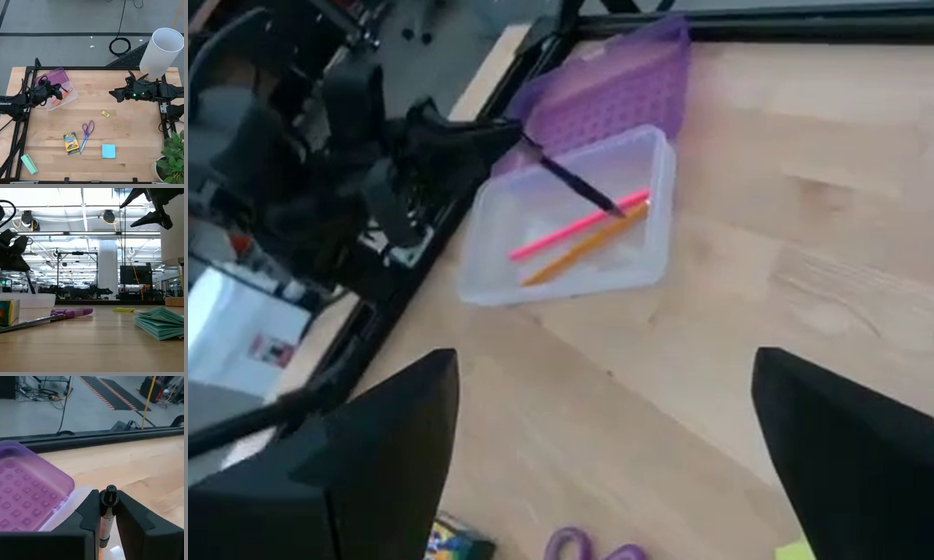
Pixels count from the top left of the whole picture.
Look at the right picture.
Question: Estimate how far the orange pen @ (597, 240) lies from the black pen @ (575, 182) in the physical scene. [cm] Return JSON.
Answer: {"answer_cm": 5.2}

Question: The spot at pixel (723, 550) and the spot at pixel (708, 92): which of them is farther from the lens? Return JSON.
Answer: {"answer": "spot at pixel (708, 92)"}

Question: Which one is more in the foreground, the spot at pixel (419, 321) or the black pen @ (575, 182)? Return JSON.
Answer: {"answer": "black pen @ (575, 182)"}

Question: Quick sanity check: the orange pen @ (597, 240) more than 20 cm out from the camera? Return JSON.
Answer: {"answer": true}

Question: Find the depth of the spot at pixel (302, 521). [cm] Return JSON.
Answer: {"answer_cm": 5.3}

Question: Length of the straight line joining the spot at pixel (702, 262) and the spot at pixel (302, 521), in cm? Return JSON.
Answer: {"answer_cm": 38.6}

